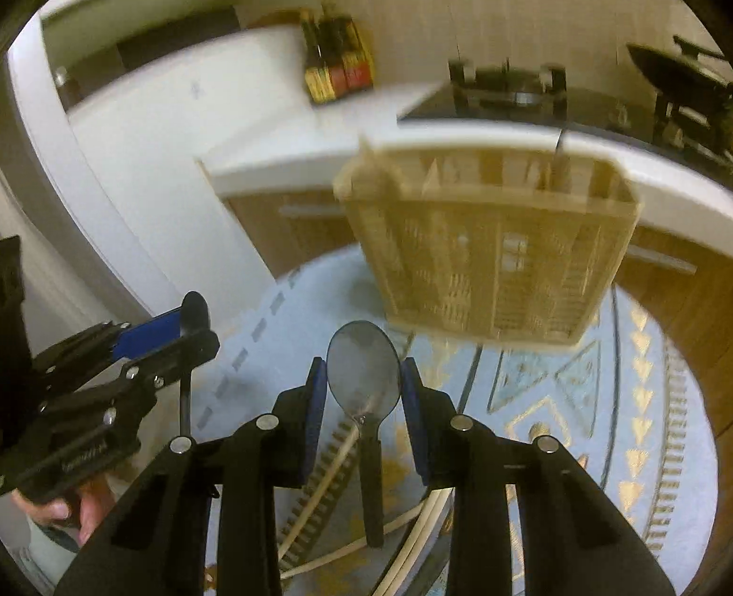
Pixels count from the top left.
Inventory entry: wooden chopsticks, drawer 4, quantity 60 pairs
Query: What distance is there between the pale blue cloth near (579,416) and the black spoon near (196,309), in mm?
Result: 272
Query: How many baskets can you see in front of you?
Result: Just one
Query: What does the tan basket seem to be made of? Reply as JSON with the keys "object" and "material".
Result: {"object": "tan basket", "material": "plastic"}
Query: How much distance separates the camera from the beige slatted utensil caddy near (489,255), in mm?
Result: 157
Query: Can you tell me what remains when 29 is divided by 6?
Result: A remainder of 5
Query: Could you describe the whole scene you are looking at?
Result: I'm in a kitchen, looking at a rounded surface with a pale blue patterned covering. A tan basket stands on it, with several utensils lying nearby and a dark spoon between my gripper's fingers. Behind it are a white counter with bottles and a black stovetop.
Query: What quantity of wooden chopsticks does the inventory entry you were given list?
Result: The entry lists 60 pairs of wooden chopsticks.
